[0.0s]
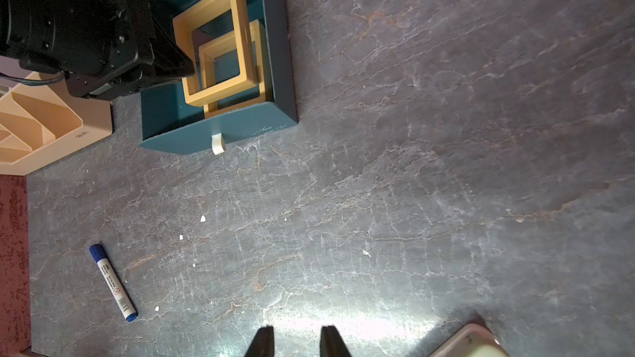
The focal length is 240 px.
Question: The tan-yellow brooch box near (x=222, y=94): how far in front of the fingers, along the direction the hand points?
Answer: 22 centimetres

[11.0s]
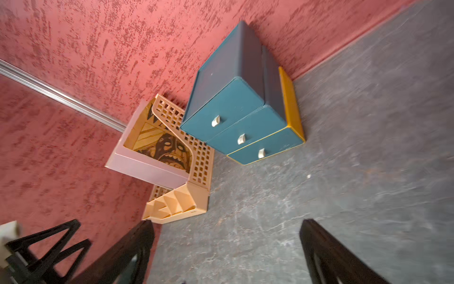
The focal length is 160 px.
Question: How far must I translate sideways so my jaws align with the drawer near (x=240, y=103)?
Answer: Right: 3 centimetres

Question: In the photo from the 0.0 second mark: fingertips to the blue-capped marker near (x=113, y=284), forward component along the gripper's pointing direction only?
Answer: 23 centimetres

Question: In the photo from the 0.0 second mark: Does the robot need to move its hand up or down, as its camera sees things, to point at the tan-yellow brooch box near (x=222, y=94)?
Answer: Up

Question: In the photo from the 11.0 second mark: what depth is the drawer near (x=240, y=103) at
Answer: 29 centimetres

